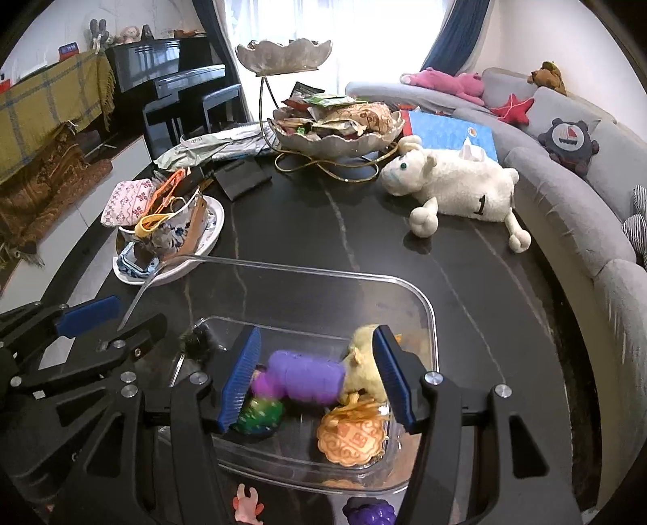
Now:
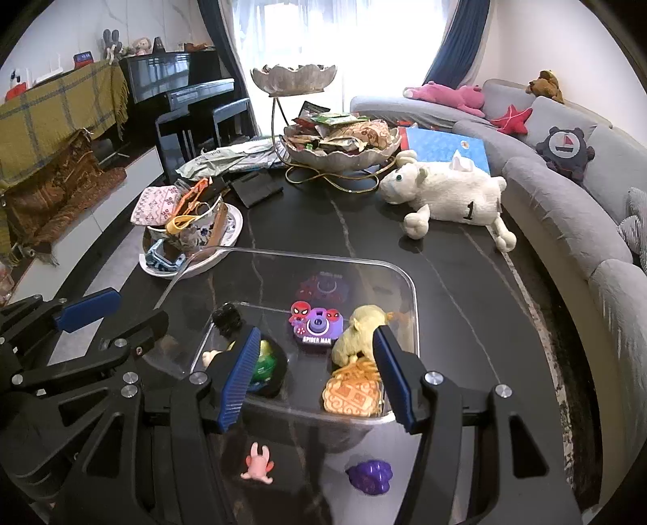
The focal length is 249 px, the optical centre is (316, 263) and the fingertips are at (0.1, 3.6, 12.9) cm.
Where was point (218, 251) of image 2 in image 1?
[188, 261]
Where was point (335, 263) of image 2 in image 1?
[331, 277]
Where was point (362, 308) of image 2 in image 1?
[363, 330]
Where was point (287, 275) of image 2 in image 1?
[275, 282]
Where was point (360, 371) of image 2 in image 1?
[361, 412]
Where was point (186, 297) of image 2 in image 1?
[164, 307]
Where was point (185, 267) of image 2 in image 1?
[153, 276]
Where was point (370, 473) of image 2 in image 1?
[372, 522]
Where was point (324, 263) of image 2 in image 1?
[317, 276]
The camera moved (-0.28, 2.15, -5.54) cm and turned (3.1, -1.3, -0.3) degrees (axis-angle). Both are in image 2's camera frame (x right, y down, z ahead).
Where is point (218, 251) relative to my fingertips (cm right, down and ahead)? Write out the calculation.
Match in image 1: (188, 261)
Lens distortion: too large to triangulate
Depth ≈ 26.2 cm
Right of the camera ≈ -10.9 cm
Down from the camera ≈ -1.3 cm
Offset = (right, down, depth) - fingertips = (-10.9, -1.3, 26.2) - (0.1, 3.6, 12.9) = (-11.0, -4.9, 13.3) cm
Between the fingers? no
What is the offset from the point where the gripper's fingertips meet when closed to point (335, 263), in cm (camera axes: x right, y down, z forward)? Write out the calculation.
Match in image 1: (331, 277)
Lens distortion: small
Without the rotation = (331, 277) rotated by (-3.1, 1.3, 0.3) degrees = (337, 291)
Disparity in y = 291 - 263 = 28 px
Pixels from centre = 291 - 263 = 28 px
Depth = (focal length × move down - pixels from centre × move ahead) / disparity = (249 × 2.15 - 28 × (-5.54)) / 28 = (535.35 - (-155.12)) / 28 = 690.47 / 28 = 24.7 cm
Right of the camera = (x - centre x) × depth / focal length = (335 - 316) × 24.7 / 249 = 1.9 cm
Down from the camera = (y - centre y) × depth / focal length = (263 - 263) × 24.7 / 249 = 0.0 cm
Offset = (right, down, depth) - fingertips = (1.9, 0.0, 24.7) - (0.1, 3.6, 12.9) = (1.8, -3.6, 11.8) cm
Between the fingers? no
